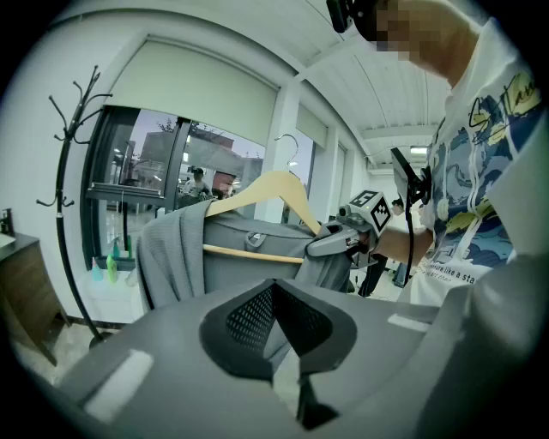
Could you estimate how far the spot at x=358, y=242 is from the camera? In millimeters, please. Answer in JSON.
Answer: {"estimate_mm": 234}
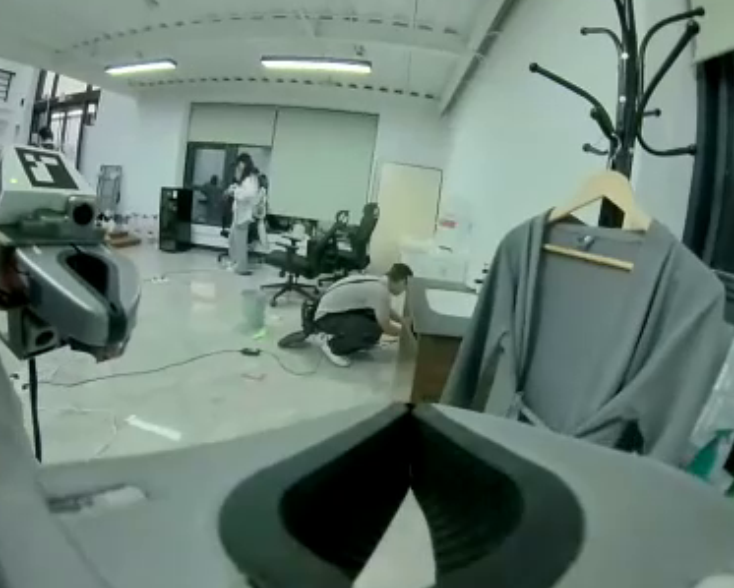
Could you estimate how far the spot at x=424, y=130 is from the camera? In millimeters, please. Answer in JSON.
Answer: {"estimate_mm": 3864}
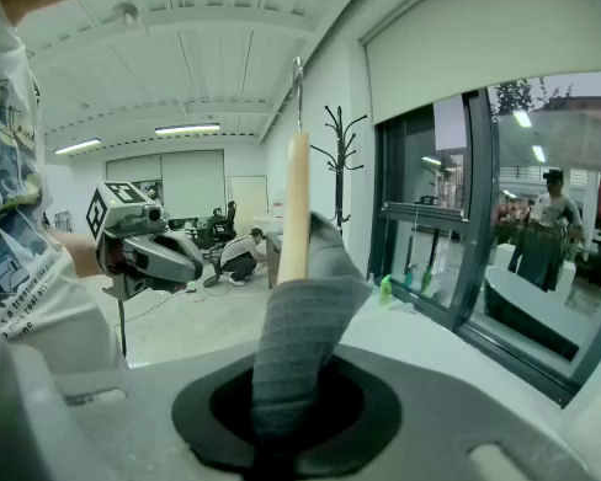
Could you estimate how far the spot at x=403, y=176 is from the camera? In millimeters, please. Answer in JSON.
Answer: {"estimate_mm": 1228}
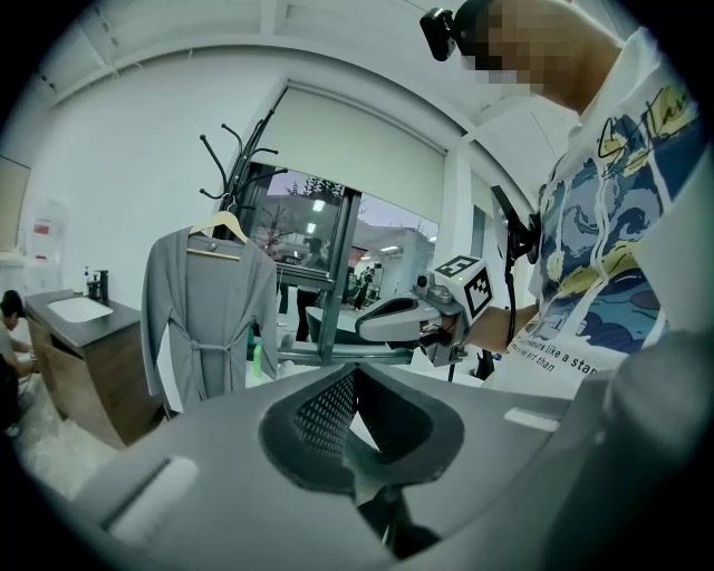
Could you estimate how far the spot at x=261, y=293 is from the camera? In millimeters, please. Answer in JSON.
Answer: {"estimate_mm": 581}
